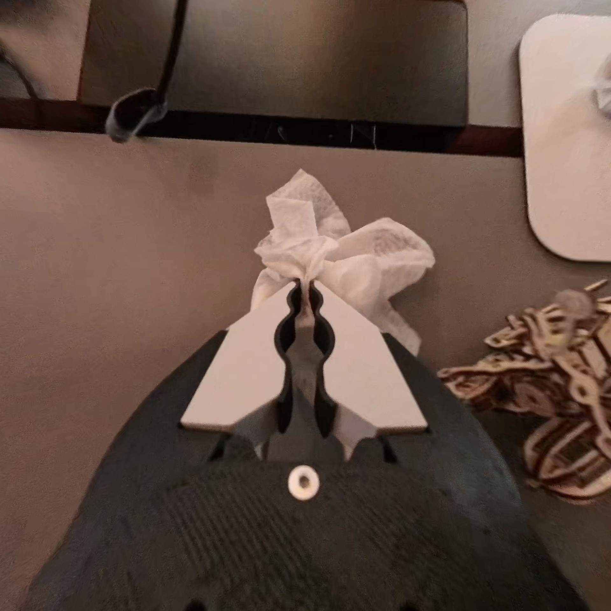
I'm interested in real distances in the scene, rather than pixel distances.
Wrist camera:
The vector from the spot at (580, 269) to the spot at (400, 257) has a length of 120 mm.
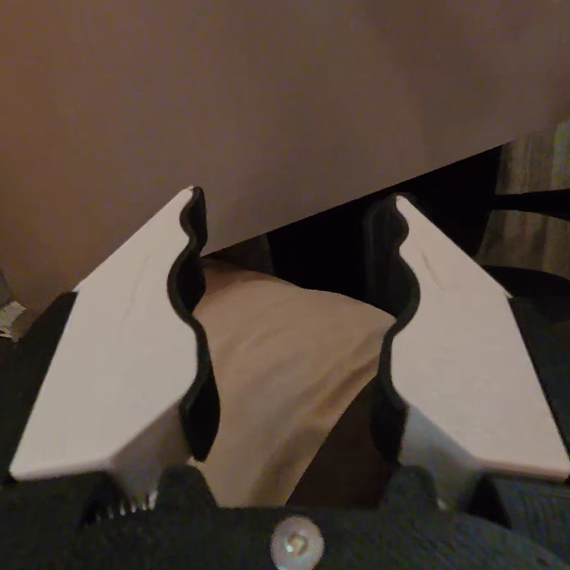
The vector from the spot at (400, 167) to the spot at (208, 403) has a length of 435 mm.
